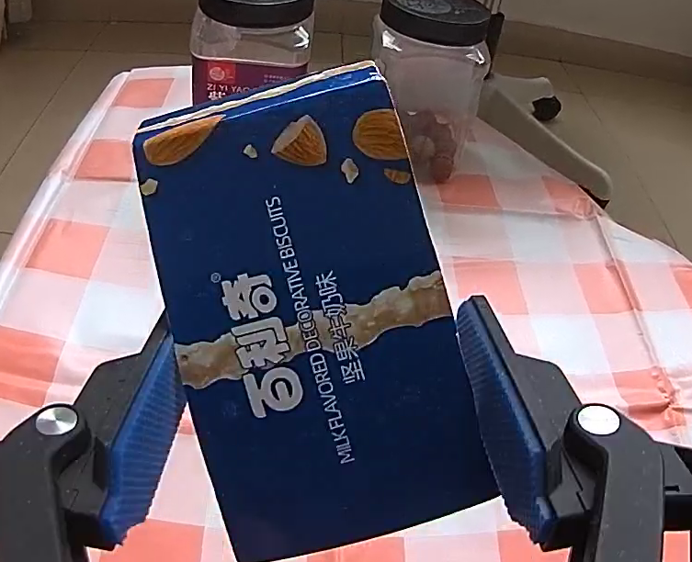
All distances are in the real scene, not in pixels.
A straight line from the spot at <257, 324> to the spot at <126, 39> would be 130 centimeters long.
The estimated depth of the spot at <112, 130> from the camera is 51 centimeters.
Along the camera's viewing axis, the spot at <500, 397> is 10 centimeters out.
